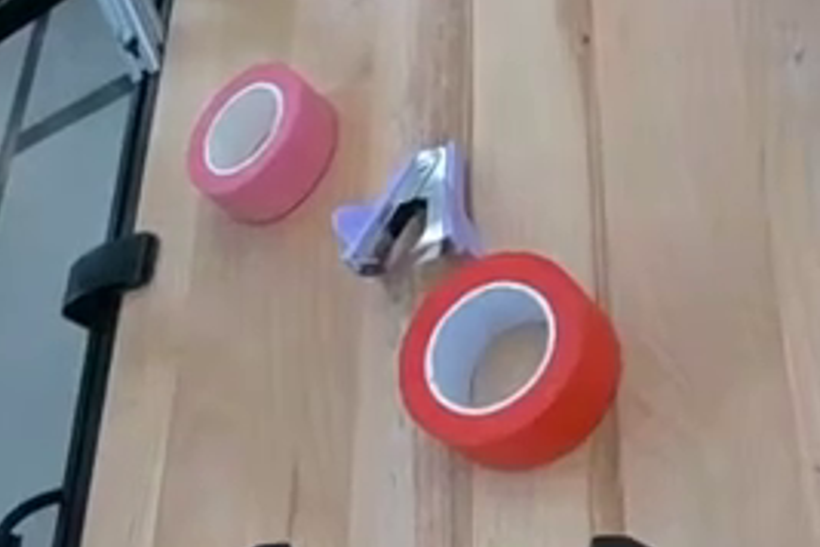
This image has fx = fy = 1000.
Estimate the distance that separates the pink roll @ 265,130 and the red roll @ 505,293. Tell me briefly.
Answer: Around 153 mm.
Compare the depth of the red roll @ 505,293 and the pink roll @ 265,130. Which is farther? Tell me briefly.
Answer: The pink roll, by depth.
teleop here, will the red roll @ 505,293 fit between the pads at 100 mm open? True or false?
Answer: True.
